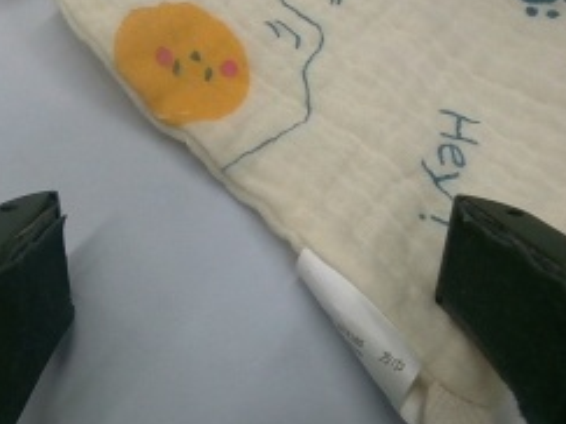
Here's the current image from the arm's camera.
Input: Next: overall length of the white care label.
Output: 3.7 cm.
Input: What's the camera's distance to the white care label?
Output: 9.9 cm.
